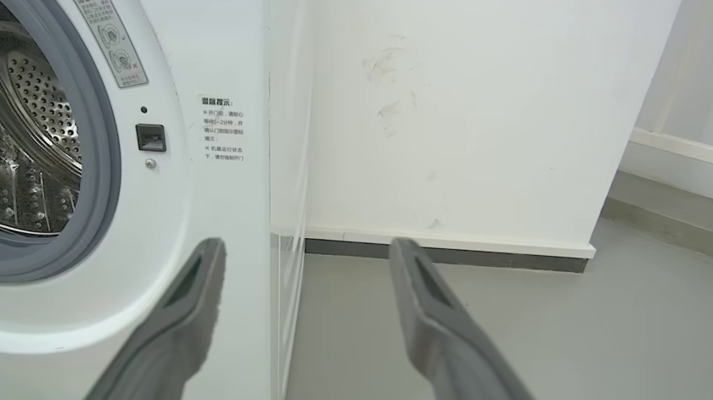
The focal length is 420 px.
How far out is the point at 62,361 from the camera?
40.8cm

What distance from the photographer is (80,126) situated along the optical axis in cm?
31.4

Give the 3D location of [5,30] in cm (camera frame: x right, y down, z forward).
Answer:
(-58.0, -28.5, 62.9)

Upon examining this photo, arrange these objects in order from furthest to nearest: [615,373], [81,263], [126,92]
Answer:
[615,373]
[81,263]
[126,92]

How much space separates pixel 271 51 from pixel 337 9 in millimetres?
604

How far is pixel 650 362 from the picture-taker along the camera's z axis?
0.82 meters

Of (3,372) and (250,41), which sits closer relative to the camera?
(250,41)

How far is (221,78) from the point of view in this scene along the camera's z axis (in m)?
0.29

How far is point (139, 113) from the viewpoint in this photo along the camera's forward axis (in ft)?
1.03

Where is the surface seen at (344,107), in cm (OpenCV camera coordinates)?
(-2.9, -19.9, 91.3)

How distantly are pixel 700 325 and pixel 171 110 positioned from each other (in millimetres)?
1116

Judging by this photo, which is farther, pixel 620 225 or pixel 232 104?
pixel 620 225

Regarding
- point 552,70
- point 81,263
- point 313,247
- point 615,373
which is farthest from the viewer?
point 313,247

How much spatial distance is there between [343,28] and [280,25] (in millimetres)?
562

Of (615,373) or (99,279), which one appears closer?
(99,279)

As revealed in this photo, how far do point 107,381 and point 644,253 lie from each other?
1390mm

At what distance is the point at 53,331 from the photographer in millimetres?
413

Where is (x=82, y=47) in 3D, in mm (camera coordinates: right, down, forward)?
(-205, -115, 294)

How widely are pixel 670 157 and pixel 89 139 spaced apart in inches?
65.88

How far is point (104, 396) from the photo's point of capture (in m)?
0.06

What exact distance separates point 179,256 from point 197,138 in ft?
0.36

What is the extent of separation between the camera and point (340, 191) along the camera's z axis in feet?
3.27

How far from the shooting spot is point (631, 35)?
86.2 cm
